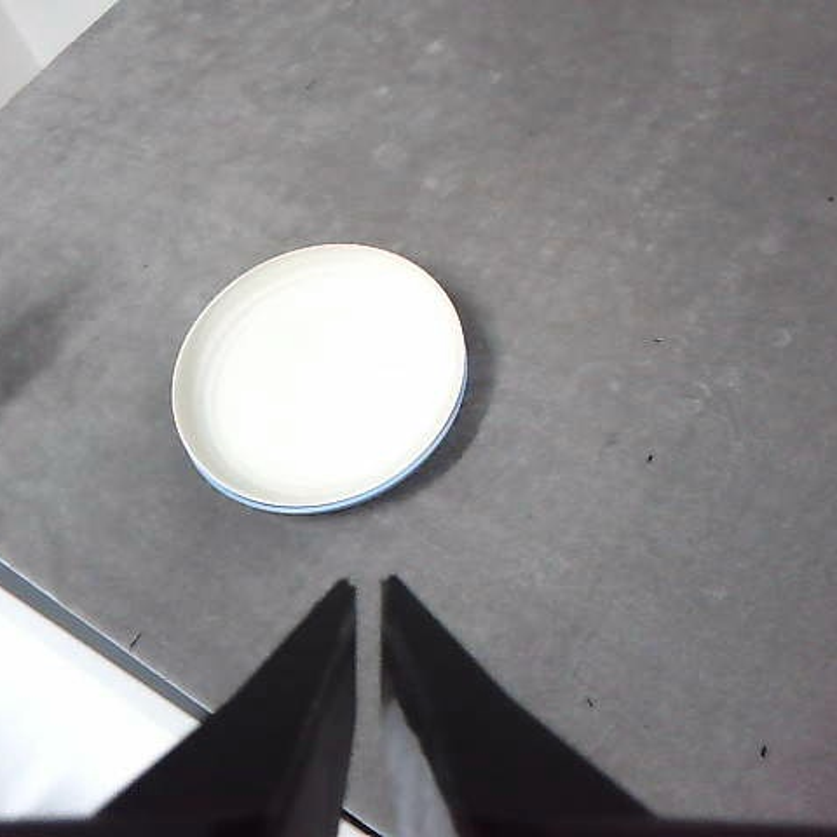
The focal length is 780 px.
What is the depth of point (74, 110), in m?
0.811
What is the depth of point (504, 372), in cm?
52.7
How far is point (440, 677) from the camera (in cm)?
8.9
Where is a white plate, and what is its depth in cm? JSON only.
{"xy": [321, 370], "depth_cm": 54.9}
